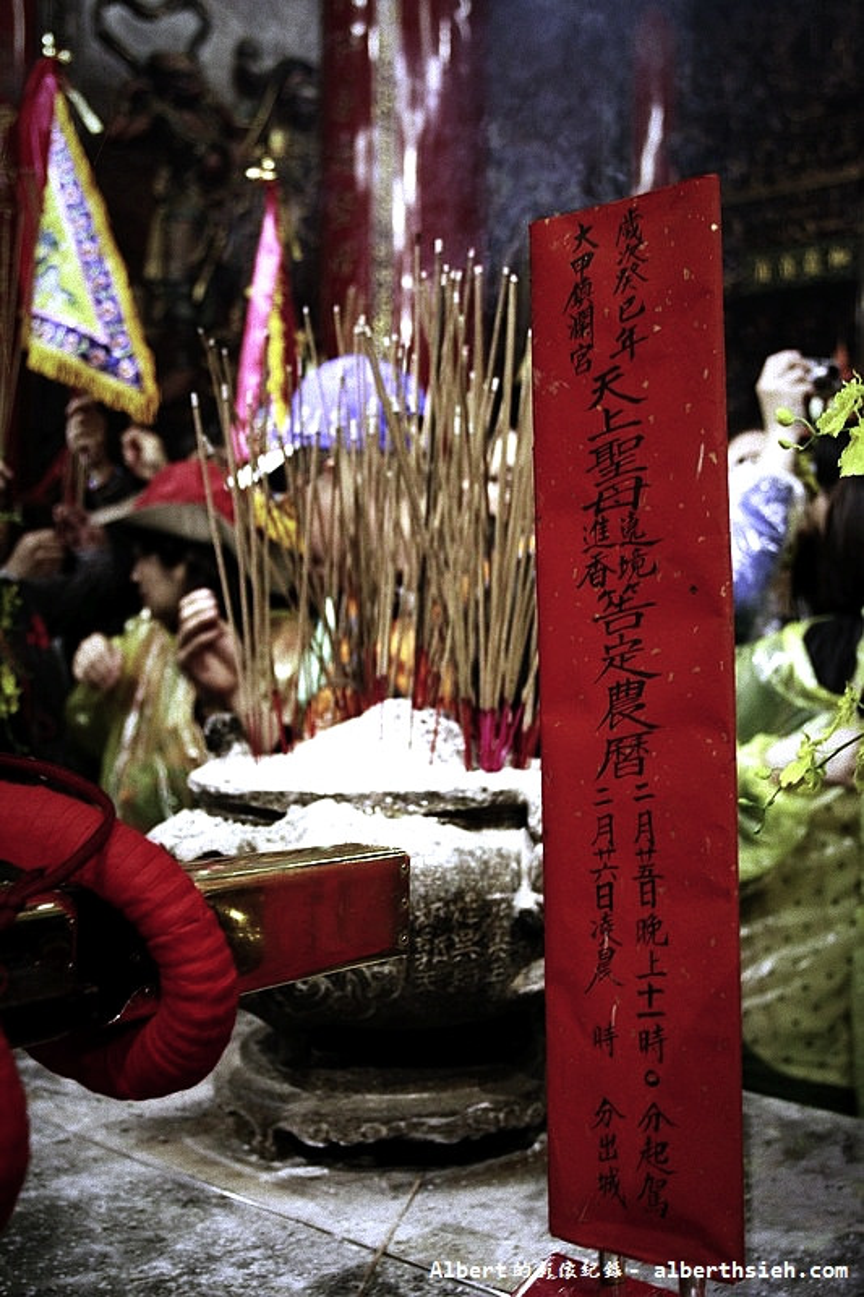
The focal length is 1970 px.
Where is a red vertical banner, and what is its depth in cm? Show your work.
Location: (636, 728)
Endpoints: (628, 201), (652, 1255)
Size in the image = √((652 - 628)² + (1255 - 201)²) = 1054 px
True size ≈ 57.5 cm
Depth = focal length × true size / size in the image = 1970 × 57.5 / 1054 = 107.5 cm
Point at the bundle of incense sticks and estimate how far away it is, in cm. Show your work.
Location: (409, 532)
Endpoints: (384, 697), (438, 250)
Size in the image = √((438 - 384)² + (697 - 250)²) = 450 px
True size ≈ 33.5 cm
Depth = focal length × true size / size in the image = 1970 × 33.5 / 450 = 146.7 cm
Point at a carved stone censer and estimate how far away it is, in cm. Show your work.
Location: (453, 960)
Endpoints: (368, 714), (414, 1138)
Size in the image = √((414 - 368)² + (1138 - 714)²) = 426 px
True size ≈ 30.1 cm
Depth = focal length × true size / size in the image = 1970 × 30.1 / 426 = 139.2 cm
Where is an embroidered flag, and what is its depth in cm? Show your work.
Location: (73, 263)
Endpoints: (38, 62), (109, 406)
Size in the image = √((109 - 38)² + (406 - 62)²) = 351 px
True size ≈ 35.3 cm
Depth = focal length × true size / size in the image = 1970 × 35.3 / 351 = 198.1 cm
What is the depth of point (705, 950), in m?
1.055
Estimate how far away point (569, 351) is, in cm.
110.1
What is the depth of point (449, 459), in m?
1.434
